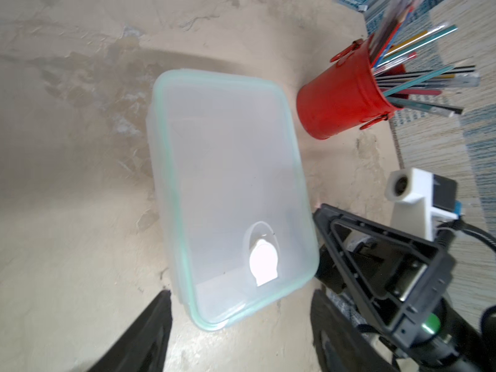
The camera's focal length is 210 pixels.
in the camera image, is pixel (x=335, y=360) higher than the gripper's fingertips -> no
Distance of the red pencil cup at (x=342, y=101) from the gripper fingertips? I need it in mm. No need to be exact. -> 271
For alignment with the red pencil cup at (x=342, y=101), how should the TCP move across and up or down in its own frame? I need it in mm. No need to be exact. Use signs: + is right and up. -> 134, 51
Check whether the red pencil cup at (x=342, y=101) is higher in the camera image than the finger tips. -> yes
